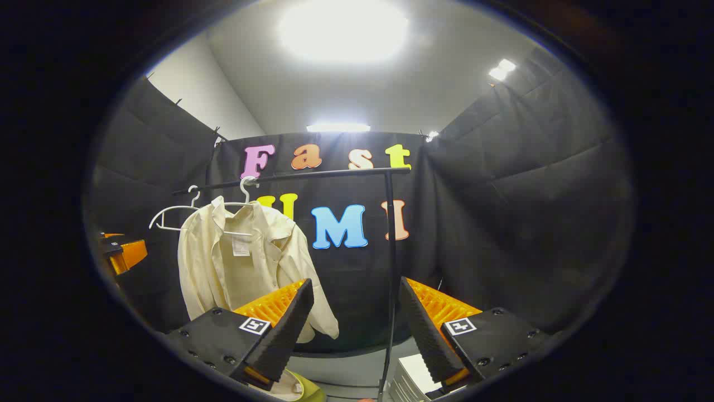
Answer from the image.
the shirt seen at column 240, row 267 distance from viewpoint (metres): 0.43
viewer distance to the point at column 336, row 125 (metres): 2.83
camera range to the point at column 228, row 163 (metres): 1.14
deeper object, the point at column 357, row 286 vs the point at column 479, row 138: point at column 357, row 286
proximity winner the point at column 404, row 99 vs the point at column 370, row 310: point at column 370, row 310
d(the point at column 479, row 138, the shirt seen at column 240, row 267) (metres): 1.16
